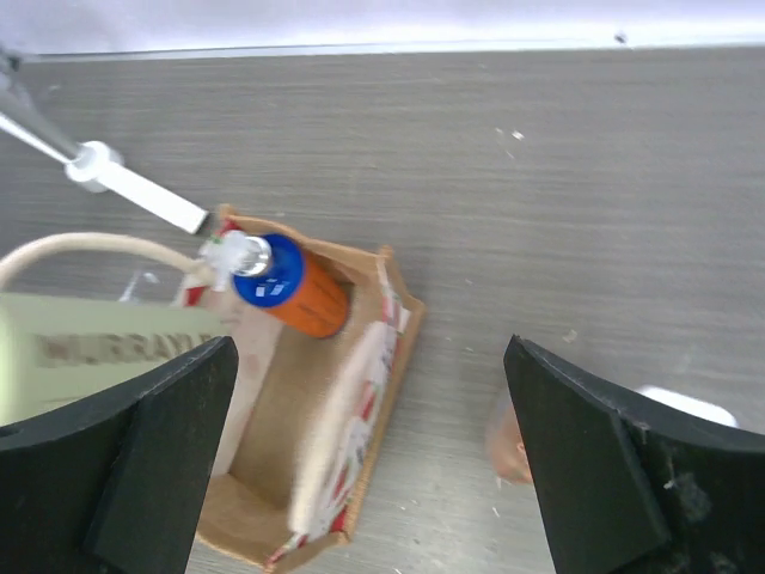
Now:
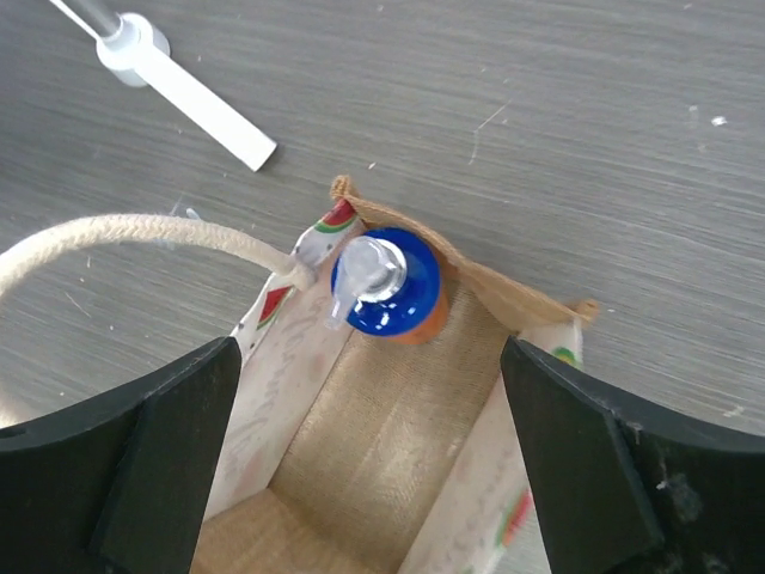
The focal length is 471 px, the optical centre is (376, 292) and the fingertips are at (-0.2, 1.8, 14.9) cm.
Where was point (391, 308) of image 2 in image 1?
[268, 282]
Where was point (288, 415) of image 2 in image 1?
[237, 410]
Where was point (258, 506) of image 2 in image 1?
[218, 482]
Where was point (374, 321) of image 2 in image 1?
[253, 292]
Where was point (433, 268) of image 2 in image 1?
[296, 254]
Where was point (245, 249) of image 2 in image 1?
[156, 256]
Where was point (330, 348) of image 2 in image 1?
[261, 350]
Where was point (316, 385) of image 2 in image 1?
[255, 382]
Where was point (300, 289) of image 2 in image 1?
[214, 289]
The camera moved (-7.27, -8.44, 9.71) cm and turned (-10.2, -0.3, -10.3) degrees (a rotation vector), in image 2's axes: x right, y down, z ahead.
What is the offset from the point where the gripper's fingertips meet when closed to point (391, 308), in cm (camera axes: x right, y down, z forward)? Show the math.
In image 1: (268, 282)
Lens distortion: small
With the camera's turn undone = (268, 282) rotated by (10.2, 0.3, 10.3) degrees = (279, 178)
Disparity in y = 178 - 308 = -130 px
Pixels from centre = 178 - 292 = -114 px
Depth = (focal length * move down - pixels from centre * move ahead) / disparity = (471 * (-8.44) - (-114) * 9.71) / (-130) = (-3975.24 - (-1106.94)) / (-130) = -2868.3 / (-130) = 22.1 cm
Right of the camera = (x - centre x) * depth / focal length = (391 - 376) * 22.1 / 471 = 0.7 cm
Down from the camera = (y - centre y) * depth / focal length = (308 - 292) * 22.1 / 471 = 0.8 cm
From the fingertips = (right, down, depth) - fingertips = (0.7, 0.8, 22.1) - (-0.2, 1.8, 14.9) = (0.9, -1.0, 7.2) cm
Between the fingers? no
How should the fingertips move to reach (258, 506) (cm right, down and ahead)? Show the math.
In image 1: (218, 482)
Lens distortion: small
With the camera's turn undone = (218, 482) rotated by (10.2, 0.3, 10.3) degrees = (206, 361)
Disparity in y = 361 - 506 = -145 px
Pixels from centre = 361 - 292 = 69 px
Depth = (focal length * move down - pixels from centre * move ahead) / disparity = (471 * (-8.44) - 69 * 9.71) / (-145) = (-3975.24 - 669.99) / (-145) = -4645.23 / (-145) = 32.0 cm
Right of the camera = (x - centre x) * depth / focal length = (258 - 376) * 32.0 / 471 = -8.0 cm
Down from the camera = (y - centre y) * depth / focal length = (506 - 292) * 32.0 / 471 = 14.5 cm
From the fingertips = (right, down, depth) - fingertips = (-8.0, 14.5, 32.0) - (-0.2, 1.8, 14.9) = (-7.8, 12.7, 17.1) cm
Between the fingers? no
